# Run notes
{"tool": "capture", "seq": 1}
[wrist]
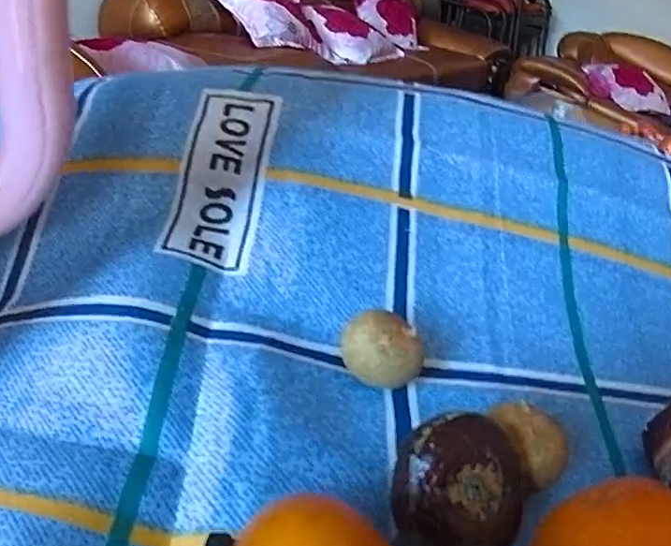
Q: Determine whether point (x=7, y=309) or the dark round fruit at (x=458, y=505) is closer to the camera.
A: dark round fruit at (x=458, y=505)
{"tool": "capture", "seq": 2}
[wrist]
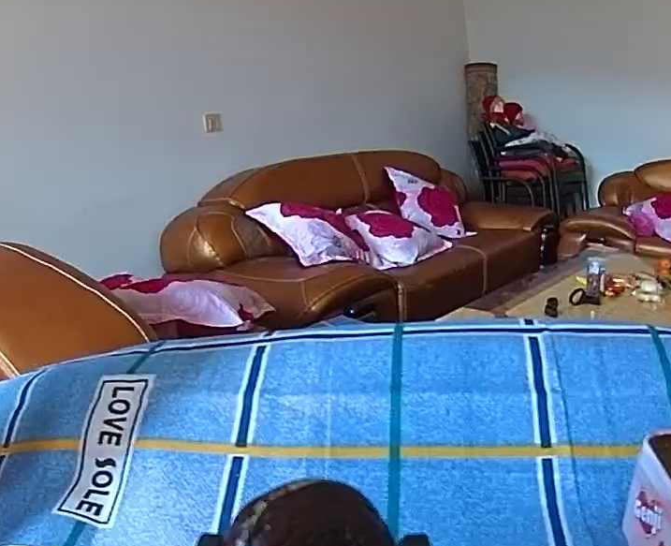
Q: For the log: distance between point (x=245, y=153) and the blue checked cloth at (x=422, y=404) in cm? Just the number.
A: 267.4
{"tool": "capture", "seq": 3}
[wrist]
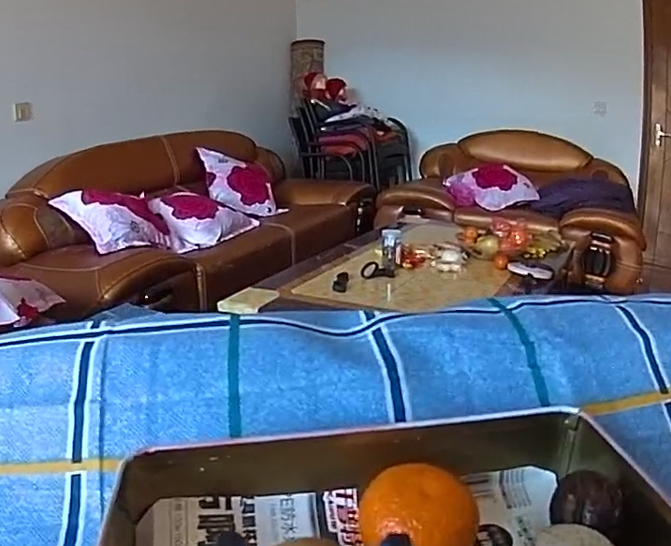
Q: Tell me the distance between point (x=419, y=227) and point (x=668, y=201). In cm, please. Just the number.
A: 248.3
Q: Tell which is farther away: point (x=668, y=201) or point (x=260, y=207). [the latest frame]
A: point (x=668, y=201)
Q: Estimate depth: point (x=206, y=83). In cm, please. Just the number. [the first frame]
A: 26.3
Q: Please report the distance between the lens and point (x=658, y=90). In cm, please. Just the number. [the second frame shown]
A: 352.7
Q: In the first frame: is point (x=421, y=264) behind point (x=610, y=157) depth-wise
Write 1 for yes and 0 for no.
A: 0
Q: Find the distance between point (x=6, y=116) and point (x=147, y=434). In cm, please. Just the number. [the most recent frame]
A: 258.9
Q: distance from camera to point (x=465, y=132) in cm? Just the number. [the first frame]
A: 27.3
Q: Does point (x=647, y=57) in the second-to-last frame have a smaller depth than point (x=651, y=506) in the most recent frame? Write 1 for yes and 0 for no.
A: 0
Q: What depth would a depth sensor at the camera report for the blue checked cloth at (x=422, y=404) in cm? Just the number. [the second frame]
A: 28.8
